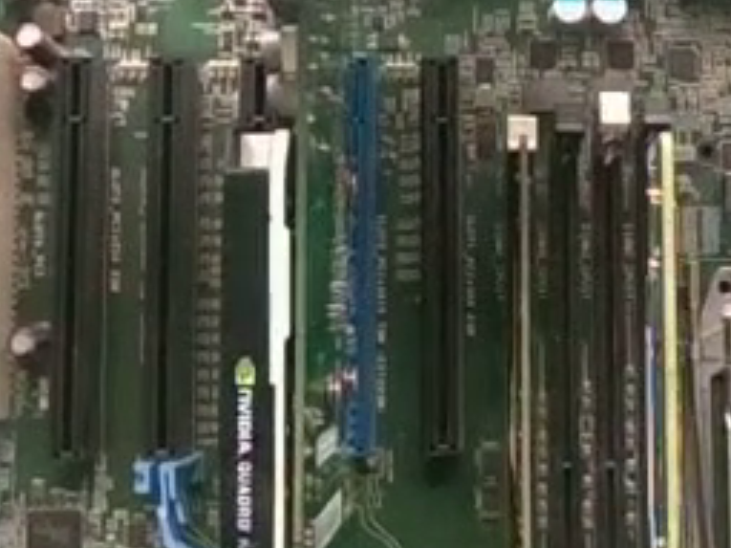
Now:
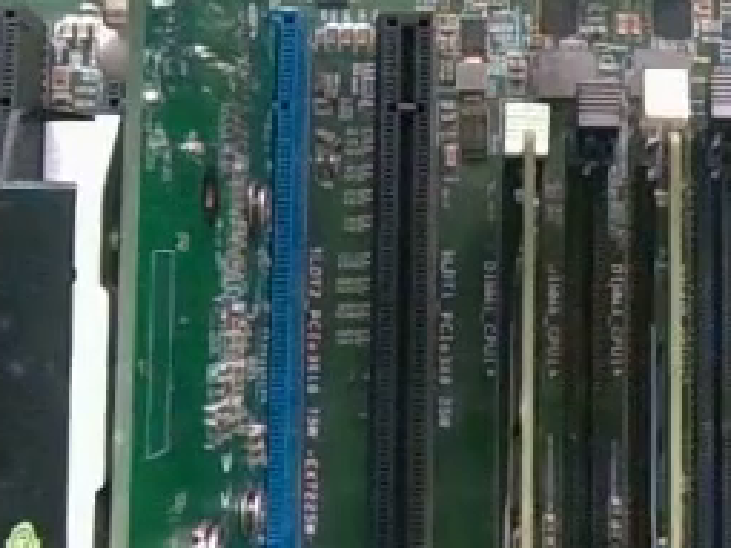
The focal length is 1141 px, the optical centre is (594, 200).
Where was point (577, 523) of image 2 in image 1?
[561, 398]
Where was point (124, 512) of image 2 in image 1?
[301, 350]
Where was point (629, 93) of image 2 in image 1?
[591, 107]
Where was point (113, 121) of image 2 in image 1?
[285, 133]
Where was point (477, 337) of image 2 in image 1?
[490, 274]
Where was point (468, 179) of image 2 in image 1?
[483, 167]
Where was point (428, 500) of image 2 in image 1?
[460, 383]
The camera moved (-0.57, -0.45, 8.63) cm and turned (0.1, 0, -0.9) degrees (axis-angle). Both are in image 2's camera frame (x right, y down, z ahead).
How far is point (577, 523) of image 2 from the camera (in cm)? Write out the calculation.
Match in image 1: (561, 398)
Lens distortion: small
With the camera's turn undone = (561, 398) rotated by (-0.1, 0, 0.9) degrees = (558, 400)
Disparity in y = 400 - 523 = -123 px
Pixels from centre = 400 - 200 = 200 px
Depth = (focal length * move down - pixels from centre * move ahead) / disparity = (1141 * (-0.45) - 200 * 8.63) / (-123) = (-513.45 - 1726) / (-123) = -2239.45 / (-123) = 18.2 cm
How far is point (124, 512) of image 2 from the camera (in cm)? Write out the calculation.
Match in image 1: (301, 350)
Lens distortion: small
With the camera's turn undone = (301, 350) rotated by (-0.1, 0, 0.9) degrees = (299, 347)
Disparity in x = 299 - 124 = 175 px
Pixels from centre = 299 - 594 = -295 px
Depth = (focal length * move right - pixels from centre * move ahead) / disparity = (1141 * (-0.57) - (-295) * 8.63) / 175 = (-650.37 - (-2545.85)) / 175 = 1895.48 / 175 = 10.8 cm
